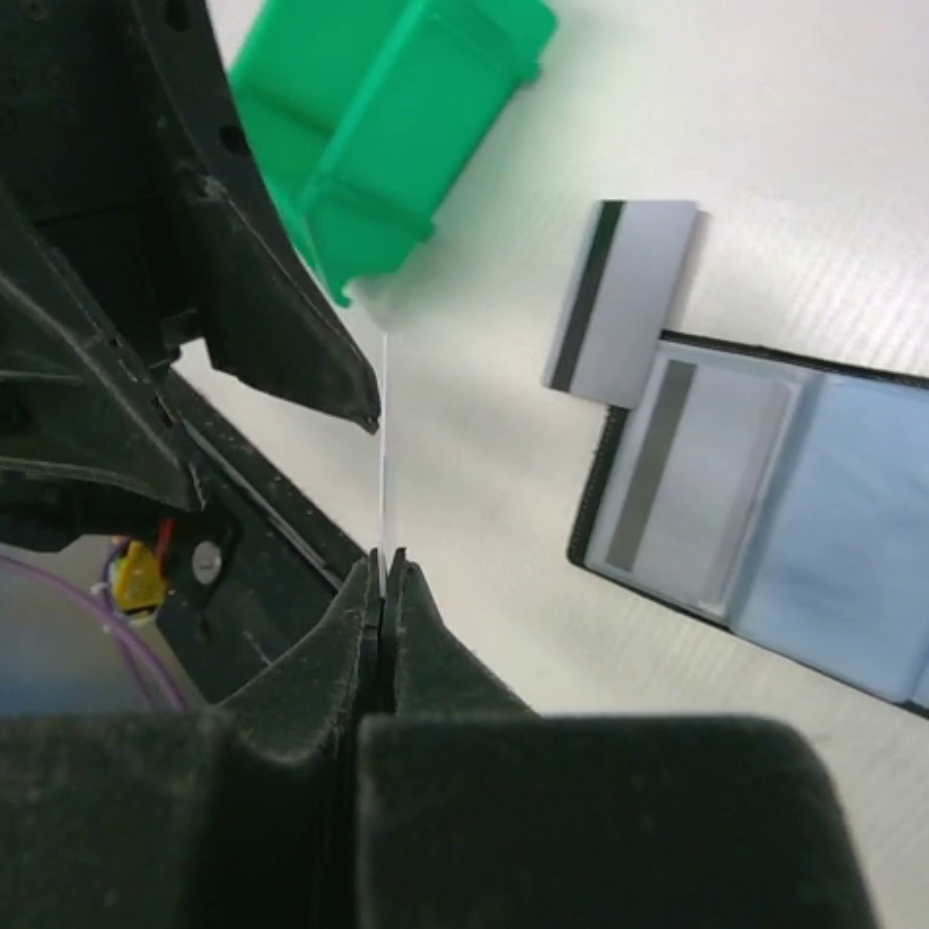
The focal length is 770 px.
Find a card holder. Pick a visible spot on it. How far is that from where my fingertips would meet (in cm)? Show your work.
Where the fingertips would meet: pixel (390, 575), depth: about 14.9 cm
Card holder: pixel (822, 509), depth: about 25.5 cm
Forward = object depth - fingertip depth = 25.5 - 14.9 = 10.6 cm
Right of the fingertips: about 14.0 cm
Down from the fingertips: about -0.8 cm
Distance = sqrt(forward^2 + right^2 + down^2) = sqrt(10.6^2 + 14.0^2 + (-0.8)^2) = 17.6 cm
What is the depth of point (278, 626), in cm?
45.9
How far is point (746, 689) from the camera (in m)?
0.28
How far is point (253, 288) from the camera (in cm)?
18.7
